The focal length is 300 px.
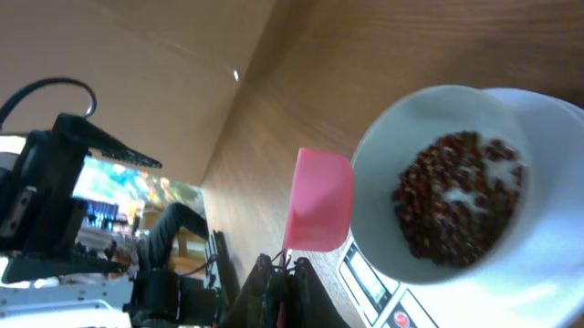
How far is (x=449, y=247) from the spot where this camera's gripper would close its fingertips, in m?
0.139

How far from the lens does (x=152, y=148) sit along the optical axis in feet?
3.081

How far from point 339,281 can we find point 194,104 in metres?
0.754

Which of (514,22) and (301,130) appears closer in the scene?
(514,22)

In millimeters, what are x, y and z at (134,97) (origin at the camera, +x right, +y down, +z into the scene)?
(-452, -192, 859)

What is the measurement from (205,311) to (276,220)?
7.59 inches

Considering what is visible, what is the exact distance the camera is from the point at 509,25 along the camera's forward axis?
0.802 feet

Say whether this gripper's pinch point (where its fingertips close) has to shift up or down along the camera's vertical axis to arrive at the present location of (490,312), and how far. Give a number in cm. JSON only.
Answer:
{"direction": "down", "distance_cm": 5.6}

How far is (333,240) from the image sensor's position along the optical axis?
0.102m

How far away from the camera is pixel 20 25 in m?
0.715

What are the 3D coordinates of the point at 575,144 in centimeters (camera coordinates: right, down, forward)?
(14.9, -1.0, 15.3)

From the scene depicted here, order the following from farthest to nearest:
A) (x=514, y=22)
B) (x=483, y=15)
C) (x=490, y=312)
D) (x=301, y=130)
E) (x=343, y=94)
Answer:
(x=301, y=130)
(x=343, y=94)
(x=483, y=15)
(x=514, y=22)
(x=490, y=312)

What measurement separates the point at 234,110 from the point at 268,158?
39.0 cm

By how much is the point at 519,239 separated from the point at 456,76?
172mm

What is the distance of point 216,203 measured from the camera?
2.635 ft

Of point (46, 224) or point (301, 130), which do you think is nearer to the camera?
point (46, 224)

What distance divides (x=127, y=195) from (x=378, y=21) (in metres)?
2.616

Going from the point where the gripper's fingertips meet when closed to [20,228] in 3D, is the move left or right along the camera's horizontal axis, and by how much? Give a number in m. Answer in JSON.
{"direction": "left", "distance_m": 0.216}

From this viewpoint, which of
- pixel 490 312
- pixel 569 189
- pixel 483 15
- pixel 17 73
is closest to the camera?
pixel 569 189

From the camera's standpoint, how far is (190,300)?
486 mm

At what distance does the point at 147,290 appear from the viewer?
45.6 cm

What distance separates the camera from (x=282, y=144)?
55.3 cm

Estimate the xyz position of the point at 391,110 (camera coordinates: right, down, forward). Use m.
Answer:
(0.072, -0.038, 0.210)

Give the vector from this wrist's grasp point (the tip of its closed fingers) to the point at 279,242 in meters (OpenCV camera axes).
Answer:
(-0.015, 0.089, 0.368)

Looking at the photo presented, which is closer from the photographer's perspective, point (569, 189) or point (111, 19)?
point (569, 189)

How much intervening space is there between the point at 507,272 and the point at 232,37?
0.876 metres

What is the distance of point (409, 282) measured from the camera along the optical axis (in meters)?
0.161
